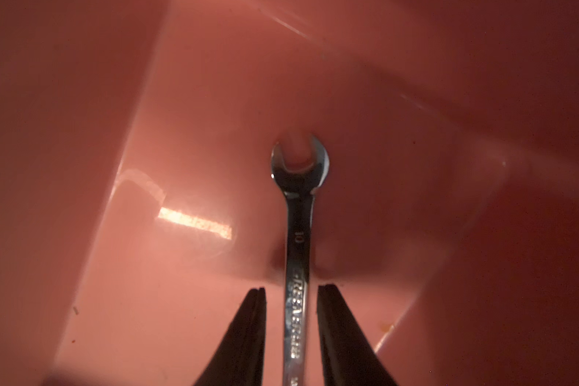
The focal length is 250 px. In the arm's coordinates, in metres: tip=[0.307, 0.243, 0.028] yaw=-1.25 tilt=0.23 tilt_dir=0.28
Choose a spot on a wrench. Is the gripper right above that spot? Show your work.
Wrench: at (298, 184)
Going straight down, the gripper lands at: (296, 296)
Offset right in the picture: about -0.001 m
Offset up in the picture: about 0.046 m
Picture right, in the arm's axes = (cos(yaw), sin(yaw)) = (cos(-1.25), sin(-1.25)) = (0.315, -0.949)
Picture up, in the arm's axes = (-sin(yaw), cos(yaw)) = (0.949, 0.315)
Move = offset right * picture right + offset up * picture up = -0.001 * (0.315, -0.949) + 0.046 * (0.949, 0.315) = (0.043, 0.015) m
Goal = tip + move = (0.307, 0.243) + (0.043, 0.015) = (0.350, 0.258) m
Length of the move = sqrt(0.043^2 + 0.015^2) = 0.046 m
Lined up (within 0.02 m)? 0.046 >= 0.02, so no
